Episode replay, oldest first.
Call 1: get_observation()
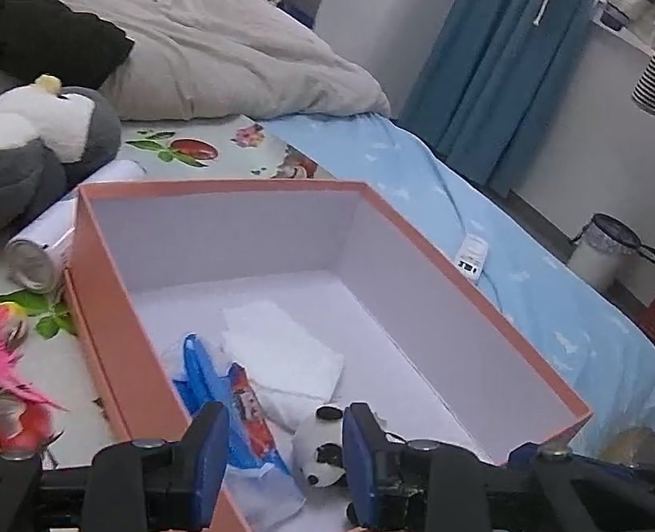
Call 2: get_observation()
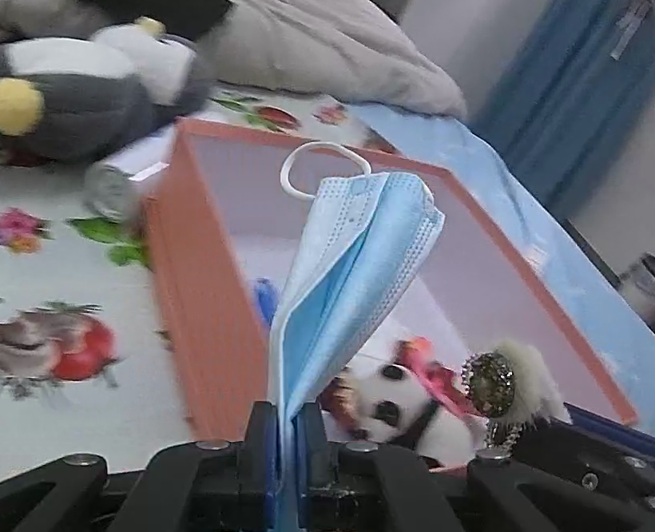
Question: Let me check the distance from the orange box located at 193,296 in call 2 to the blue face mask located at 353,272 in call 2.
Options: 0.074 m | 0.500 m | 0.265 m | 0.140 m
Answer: 0.265 m

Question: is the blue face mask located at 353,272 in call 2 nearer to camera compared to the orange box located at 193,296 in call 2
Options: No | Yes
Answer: Yes

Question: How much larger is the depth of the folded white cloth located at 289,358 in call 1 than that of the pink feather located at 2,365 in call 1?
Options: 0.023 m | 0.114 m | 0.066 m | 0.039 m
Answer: 0.114 m

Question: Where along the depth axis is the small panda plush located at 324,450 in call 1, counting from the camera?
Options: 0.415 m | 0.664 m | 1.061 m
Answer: 0.415 m

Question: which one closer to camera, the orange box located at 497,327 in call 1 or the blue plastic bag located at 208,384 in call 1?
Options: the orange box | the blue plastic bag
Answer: the blue plastic bag

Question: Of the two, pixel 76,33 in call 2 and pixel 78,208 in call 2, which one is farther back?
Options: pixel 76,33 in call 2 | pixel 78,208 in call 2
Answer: pixel 76,33 in call 2

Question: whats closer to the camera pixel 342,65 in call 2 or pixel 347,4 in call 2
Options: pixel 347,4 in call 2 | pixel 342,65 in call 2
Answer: pixel 342,65 in call 2

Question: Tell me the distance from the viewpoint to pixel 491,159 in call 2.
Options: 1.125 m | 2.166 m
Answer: 1.125 m

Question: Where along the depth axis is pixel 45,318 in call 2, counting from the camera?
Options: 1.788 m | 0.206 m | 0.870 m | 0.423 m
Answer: 0.423 m

